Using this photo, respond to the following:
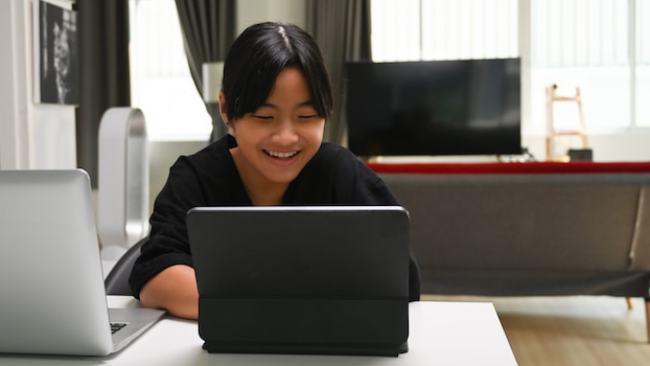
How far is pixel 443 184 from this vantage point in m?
3.15

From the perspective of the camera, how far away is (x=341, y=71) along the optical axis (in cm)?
618

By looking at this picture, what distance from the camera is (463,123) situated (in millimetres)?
5974

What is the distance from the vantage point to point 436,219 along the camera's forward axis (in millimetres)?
3219

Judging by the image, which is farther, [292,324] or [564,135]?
[564,135]

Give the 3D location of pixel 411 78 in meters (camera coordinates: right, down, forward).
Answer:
(0.67, -0.81, 6.04)

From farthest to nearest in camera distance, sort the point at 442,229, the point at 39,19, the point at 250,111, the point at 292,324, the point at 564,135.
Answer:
the point at 564,135, the point at 39,19, the point at 442,229, the point at 250,111, the point at 292,324

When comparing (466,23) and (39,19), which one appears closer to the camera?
(39,19)

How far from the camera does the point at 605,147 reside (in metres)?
6.02

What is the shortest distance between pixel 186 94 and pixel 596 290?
13.9ft

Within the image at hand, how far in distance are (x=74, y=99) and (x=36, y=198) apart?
4182 mm

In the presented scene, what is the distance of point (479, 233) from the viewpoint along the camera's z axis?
3.22 m

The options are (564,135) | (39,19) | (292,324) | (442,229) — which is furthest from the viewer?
(564,135)

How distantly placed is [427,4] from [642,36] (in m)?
1.67

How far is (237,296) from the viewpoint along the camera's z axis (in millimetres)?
879

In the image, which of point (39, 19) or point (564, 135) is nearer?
point (39, 19)

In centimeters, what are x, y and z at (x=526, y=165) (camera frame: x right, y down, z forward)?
(80, -7, 308)

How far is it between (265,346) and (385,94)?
529cm

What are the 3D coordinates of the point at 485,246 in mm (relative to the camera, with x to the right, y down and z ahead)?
(669, 264, 3237)

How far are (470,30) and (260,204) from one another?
5.07 metres

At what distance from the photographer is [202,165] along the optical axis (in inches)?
53.4

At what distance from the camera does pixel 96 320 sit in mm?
837

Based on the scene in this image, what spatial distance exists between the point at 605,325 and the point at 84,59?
4.56 metres
